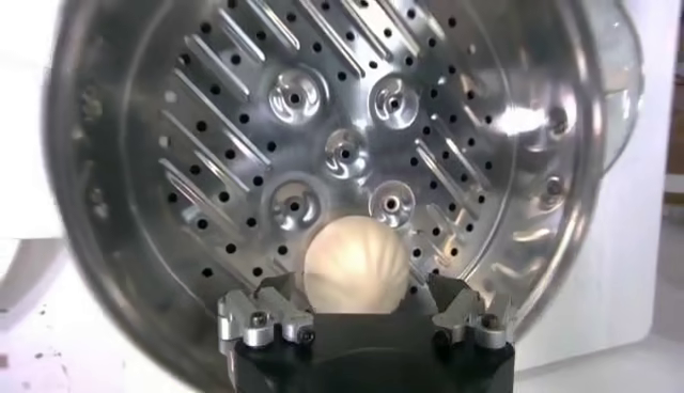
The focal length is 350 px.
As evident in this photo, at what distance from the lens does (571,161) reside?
0.23m

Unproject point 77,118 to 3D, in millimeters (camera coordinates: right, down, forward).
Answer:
(-118, -35, 153)

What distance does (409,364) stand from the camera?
5.18 inches

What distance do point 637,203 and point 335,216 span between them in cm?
52.3

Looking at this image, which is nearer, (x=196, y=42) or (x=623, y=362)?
(x=196, y=42)

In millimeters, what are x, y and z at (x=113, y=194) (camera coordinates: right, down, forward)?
(-120, -2, 179)

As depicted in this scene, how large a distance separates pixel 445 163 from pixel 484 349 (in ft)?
0.50

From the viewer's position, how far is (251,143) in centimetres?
22.7

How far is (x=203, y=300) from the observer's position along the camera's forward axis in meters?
0.22

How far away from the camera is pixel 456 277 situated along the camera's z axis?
284mm

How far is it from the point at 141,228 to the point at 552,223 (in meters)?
0.26

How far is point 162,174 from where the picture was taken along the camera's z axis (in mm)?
208

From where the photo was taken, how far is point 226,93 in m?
0.22

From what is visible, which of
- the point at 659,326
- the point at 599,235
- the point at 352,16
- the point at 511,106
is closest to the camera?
the point at 352,16

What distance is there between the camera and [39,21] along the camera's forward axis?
1.017 ft

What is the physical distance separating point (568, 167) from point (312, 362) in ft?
0.69

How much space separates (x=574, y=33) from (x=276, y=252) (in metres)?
0.23

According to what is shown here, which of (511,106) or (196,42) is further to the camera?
(511,106)

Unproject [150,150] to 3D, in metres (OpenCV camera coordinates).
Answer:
(-0.113, -0.028, 0.201)

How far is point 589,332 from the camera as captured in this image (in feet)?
1.75

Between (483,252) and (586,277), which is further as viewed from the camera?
(586,277)

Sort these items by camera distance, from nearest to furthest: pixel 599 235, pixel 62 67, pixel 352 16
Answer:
1. pixel 62 67
2. pixel 352 16
3. pixel 599 235

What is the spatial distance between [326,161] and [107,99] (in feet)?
0.42
